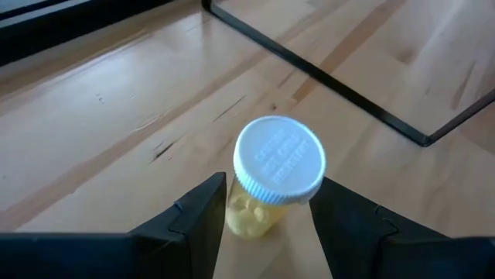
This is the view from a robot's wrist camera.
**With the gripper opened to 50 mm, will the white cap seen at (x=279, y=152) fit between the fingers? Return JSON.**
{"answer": true}

